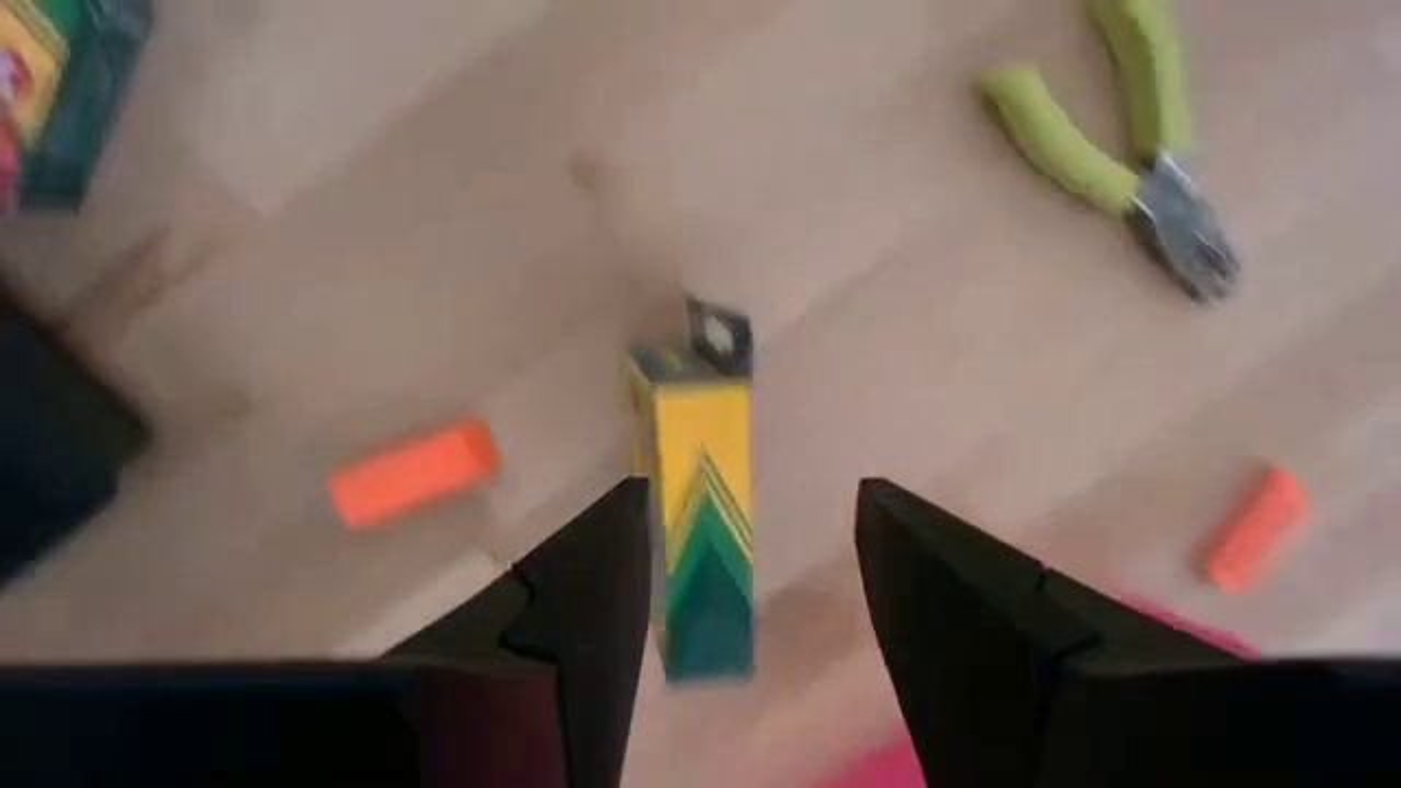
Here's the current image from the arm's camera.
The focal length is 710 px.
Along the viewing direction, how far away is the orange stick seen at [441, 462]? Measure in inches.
The orange stick seen at [441, 462] sits about 10.3 inches away.
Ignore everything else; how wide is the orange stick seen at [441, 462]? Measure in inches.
It measures about 0.9 inches.
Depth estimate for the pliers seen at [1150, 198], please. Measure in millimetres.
Roughly 269 millimetres.
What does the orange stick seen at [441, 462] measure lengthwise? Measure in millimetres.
I make the orange stick seen at [441, 462] about 61 millimetres.
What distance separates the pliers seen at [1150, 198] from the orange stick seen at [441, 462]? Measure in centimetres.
~28.5 centimetres
